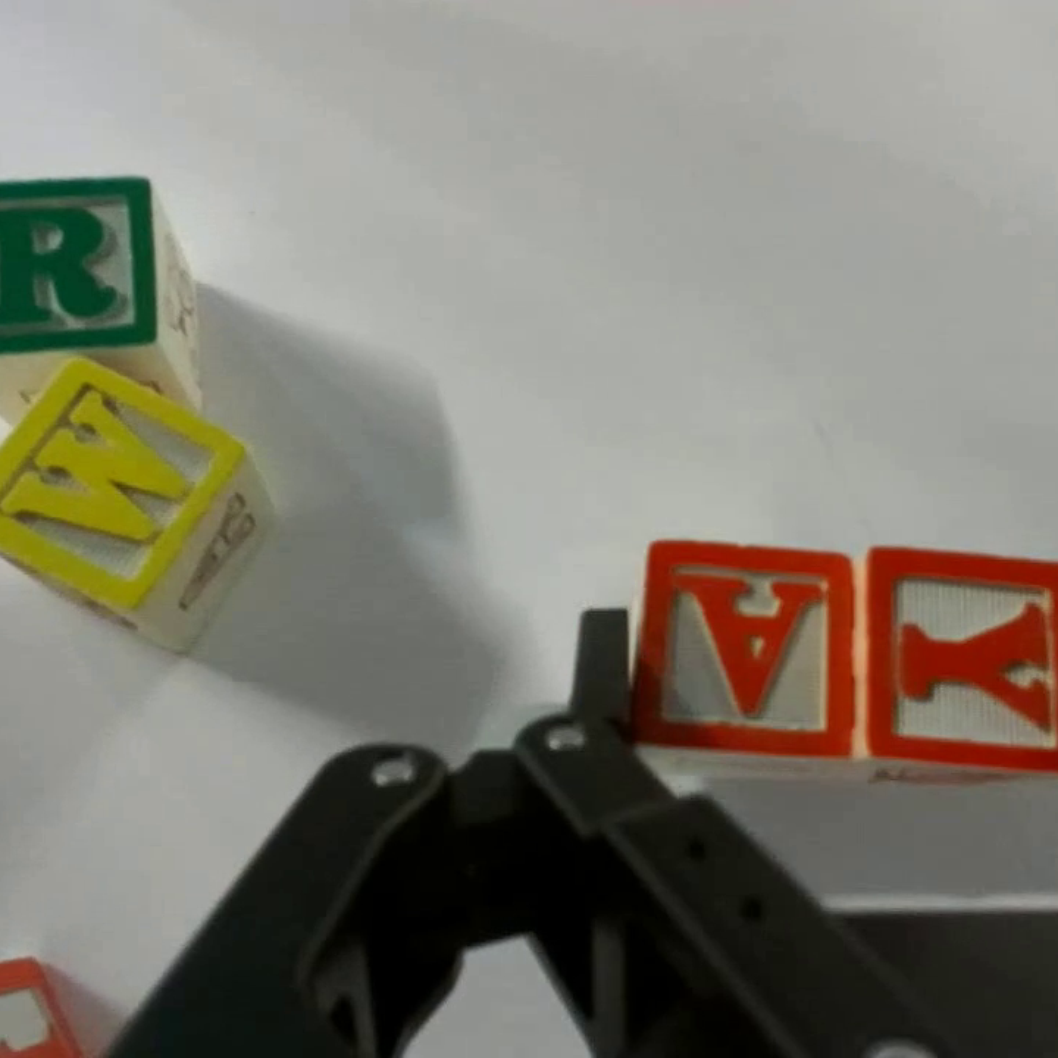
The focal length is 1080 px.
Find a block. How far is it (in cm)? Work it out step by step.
Location: (119, 504)
Edge pixels: (13, 429), (239, 574)
Span in the image = sqrt((239 - 13)^2 + (574 - 429)^2) = 269 px
Physical span: about 3.8 cm
Depth = focal length * physical span / span in the image = 1080 * 3.8 / 269 = 15.3 cm
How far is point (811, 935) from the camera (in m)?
0.084
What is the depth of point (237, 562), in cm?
17.5
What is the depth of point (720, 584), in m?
0.141
